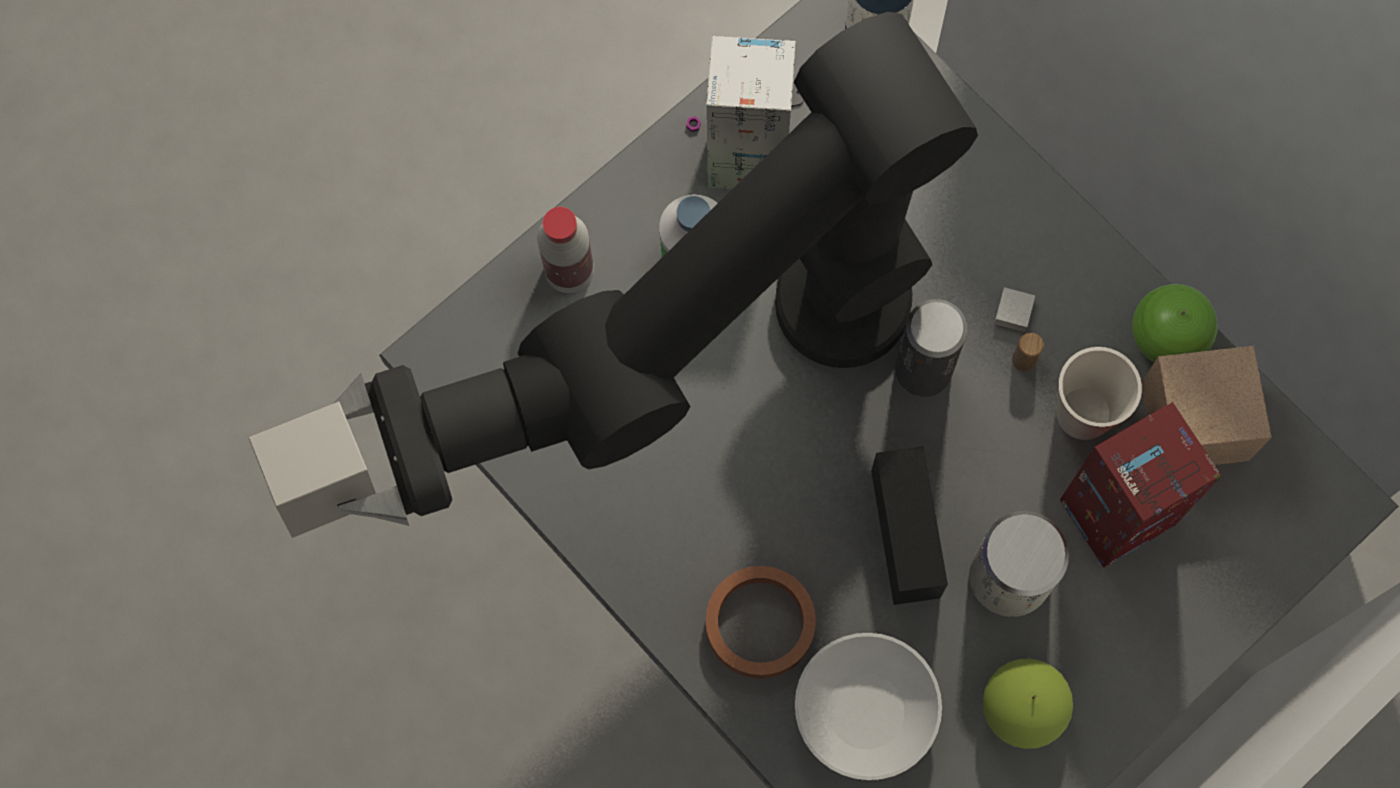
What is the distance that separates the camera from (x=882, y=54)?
1565 millimetres

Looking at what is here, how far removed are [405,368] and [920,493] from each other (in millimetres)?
498

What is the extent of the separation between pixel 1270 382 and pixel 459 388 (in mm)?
792

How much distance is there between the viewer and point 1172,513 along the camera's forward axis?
6.077 ft

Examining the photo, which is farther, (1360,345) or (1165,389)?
(1360,345)

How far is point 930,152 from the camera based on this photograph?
157.3 cm

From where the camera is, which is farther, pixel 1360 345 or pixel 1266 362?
pixel 1266 362

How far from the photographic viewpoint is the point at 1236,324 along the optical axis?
252.2cm

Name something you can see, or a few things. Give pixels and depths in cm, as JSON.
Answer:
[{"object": "block", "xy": [1014, 309], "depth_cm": 201.6}]

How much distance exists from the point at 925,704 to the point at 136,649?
4.015 ft

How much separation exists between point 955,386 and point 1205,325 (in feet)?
0.758

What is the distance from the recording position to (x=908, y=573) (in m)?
1.898

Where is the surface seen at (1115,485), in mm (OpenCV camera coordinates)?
(342, 75, 1798)

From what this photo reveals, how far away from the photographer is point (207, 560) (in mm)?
2768

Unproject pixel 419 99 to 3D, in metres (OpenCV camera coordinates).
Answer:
(-0.377, -0.396, 2.936)

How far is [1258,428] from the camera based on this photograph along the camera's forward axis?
75.22 inches

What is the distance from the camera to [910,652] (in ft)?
6.267

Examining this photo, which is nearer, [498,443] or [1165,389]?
[498,443]
